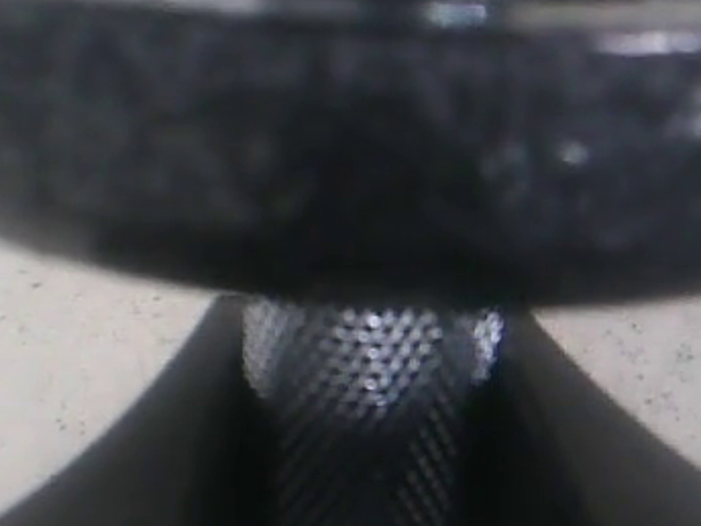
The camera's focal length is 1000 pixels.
What's the distance from my viewpoint to the surface at <239, 370>? [centimetres] Just the number. 10.4
Estimate the camera's range to the surface at <90, 516>. [centimetres] Just the number. 7.7
Camera distance of the surface at <490, 490>? [centimetres] Just the number. 10.2
Tell me how far into the scene the surface at <56, 459> sits, measured from the camera. [centimetres] Just the number. 23.7
what is distance of the surface at <451, 449> to the camera
[centimetres] Just the number. 10.0
Checking: how far is the surface at <642, 449> from my camera right now? [centimetres] Just the number. 8.8
If I'm looking through this camera, how far away is the surface at <506, 359>? [centimetres] Just the number. 10.4
